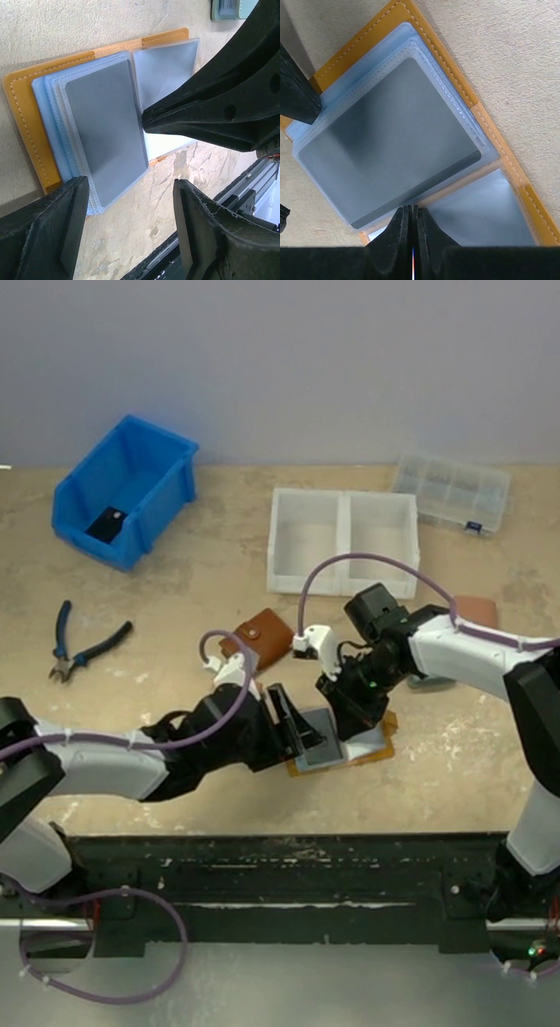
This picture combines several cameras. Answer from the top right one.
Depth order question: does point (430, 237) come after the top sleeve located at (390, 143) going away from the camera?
No.
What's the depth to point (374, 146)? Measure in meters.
About 0.143 m.
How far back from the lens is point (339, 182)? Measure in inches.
About 6.1 in.
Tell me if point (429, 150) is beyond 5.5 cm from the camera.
Yes.
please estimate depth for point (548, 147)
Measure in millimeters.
About 127 mm.
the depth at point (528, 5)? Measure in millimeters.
About 116 mm.
